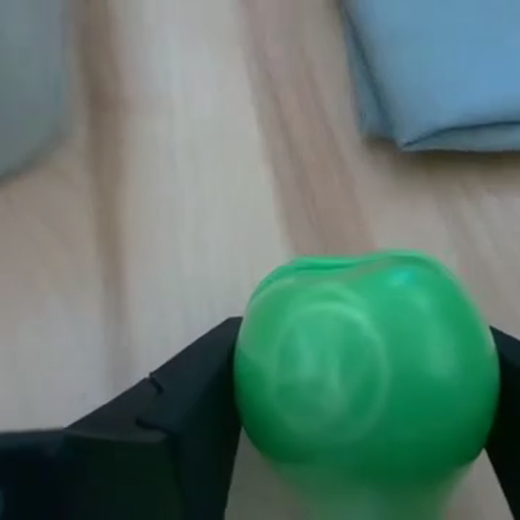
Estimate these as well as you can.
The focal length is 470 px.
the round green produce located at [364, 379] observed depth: 7 cm
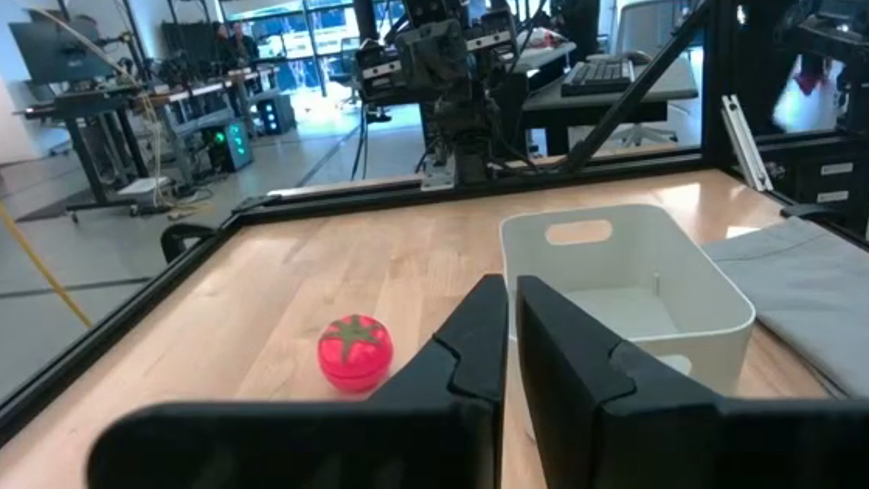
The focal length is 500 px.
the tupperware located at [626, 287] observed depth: 45 cm
